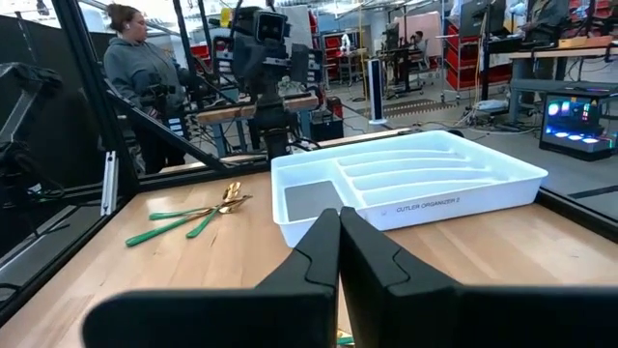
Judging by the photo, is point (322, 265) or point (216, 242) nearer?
point (322, 265)

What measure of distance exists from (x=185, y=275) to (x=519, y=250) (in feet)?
1.37

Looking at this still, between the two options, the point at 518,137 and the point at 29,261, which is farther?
the point at 518,137

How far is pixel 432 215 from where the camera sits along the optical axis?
43.5 cm

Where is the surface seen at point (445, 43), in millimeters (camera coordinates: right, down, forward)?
(1996, -1880, 4521)

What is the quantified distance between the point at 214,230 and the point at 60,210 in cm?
45.7

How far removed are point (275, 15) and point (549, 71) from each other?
3.93 m

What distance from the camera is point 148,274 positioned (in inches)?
16.96

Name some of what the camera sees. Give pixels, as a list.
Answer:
- person (145,72)

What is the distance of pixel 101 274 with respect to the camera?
44.8 centimetres

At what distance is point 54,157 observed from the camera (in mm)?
2517

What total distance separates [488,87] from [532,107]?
726mm

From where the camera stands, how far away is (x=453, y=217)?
17.45 inches

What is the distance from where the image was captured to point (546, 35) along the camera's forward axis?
318.3cm

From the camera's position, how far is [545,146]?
3.00 meters

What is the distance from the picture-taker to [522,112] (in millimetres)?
3542

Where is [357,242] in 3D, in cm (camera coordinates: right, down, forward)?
(1.3, 1.7, 7.9)

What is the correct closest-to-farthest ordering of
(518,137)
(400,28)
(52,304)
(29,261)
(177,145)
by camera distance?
(52,304) < (29,261) < (177,145) < (518,137) < (400,28)
